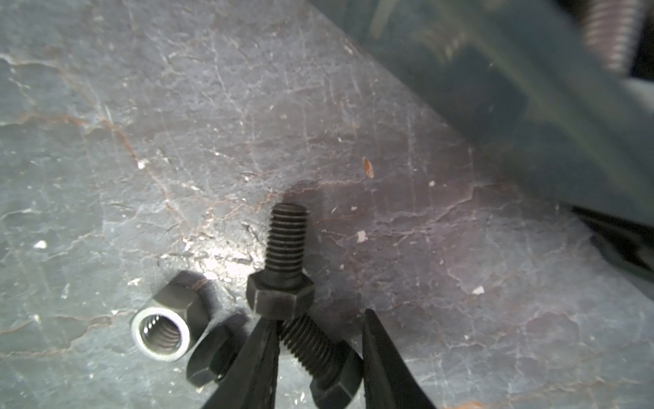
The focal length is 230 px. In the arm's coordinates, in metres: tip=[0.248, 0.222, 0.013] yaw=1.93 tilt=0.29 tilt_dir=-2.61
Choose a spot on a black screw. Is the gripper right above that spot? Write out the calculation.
Black screw: at (311, 347)
Spot straight below the gripper: (318, 326)
Gap right in the image ≈ -0.002 m
Gap up in the image ≈ 0.002 m
Image right, in the arm's axes = (cos(yaw), sin(yaw)) = (cos(1.93), sin(1.93)) = (-0.352, 0.936)
Image up, in the arm's axes = (-sin(yaw), cos(yaw)) = (-0.936, -0.352)
Move = gap right * image right + gap up * image up = -0.002 * (-0.352, 0.936) + 0.002 * (-0.936, -0.352) = (-0.001, -0.003) m
Goal = tip + move = (0.248, 0.222) + (-0.001, -0.003) = (0.247, 0.219) m
Distance to move = sqrt((-0.001)^2 + (-0.003)^2) = 0.003 m
Lined up (within 0.02 m)? 0.003 < 0.02, so yes
